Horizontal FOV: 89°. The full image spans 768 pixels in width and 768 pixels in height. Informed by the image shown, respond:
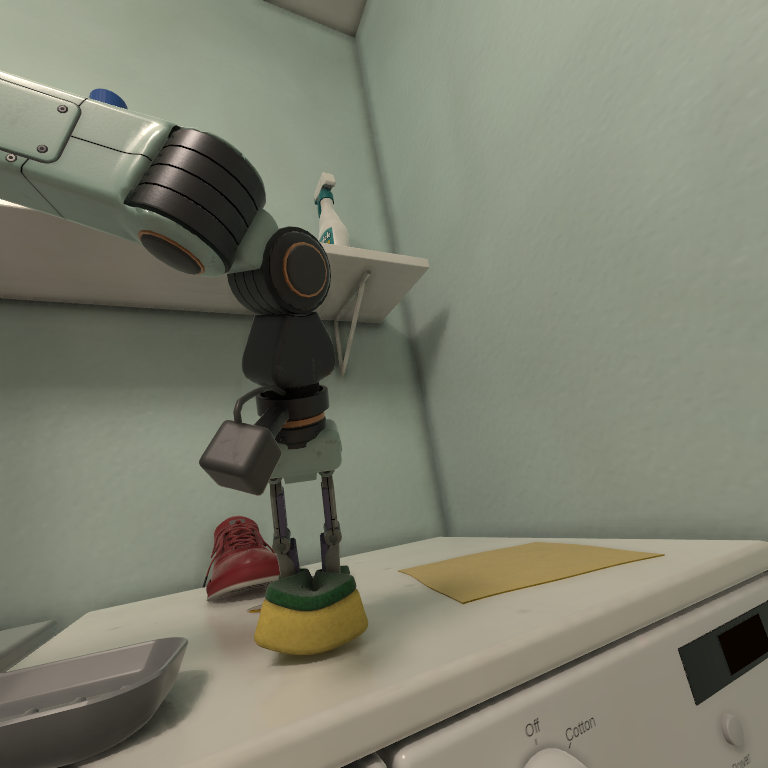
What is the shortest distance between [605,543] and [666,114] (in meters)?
0.50

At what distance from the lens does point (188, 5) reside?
1055 millimetres

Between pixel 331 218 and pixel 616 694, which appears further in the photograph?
pixel 331 218

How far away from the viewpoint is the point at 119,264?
2.041 ft

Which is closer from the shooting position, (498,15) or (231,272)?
(231,272)

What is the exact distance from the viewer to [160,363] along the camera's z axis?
28.70 inches

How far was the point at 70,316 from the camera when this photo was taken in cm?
69.3

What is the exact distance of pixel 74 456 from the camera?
2.065ft

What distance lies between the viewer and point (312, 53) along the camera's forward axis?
3.945 feet

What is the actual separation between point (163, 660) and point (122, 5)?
1421mm

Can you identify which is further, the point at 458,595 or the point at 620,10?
the point at 620,10

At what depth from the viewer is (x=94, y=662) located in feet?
0.74

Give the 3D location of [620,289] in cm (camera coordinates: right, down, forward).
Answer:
(30.7, -12.3, 50.6)

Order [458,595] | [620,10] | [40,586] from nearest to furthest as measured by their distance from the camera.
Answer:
[458,595] < [620,10] < [40,586]

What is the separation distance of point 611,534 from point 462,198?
0.66m

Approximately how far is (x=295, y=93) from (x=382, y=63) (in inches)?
10.57

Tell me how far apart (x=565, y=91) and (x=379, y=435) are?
68.0 centimetres

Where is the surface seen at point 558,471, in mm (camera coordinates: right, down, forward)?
(266, 134, 595)

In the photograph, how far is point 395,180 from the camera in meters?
1.06

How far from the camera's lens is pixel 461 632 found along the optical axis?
23.8 centimetres

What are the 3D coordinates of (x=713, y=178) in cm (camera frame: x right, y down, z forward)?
(35.1, -21.9, 41.5)

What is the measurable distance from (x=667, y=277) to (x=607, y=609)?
1.277ft

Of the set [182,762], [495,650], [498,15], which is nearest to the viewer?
[182,762]
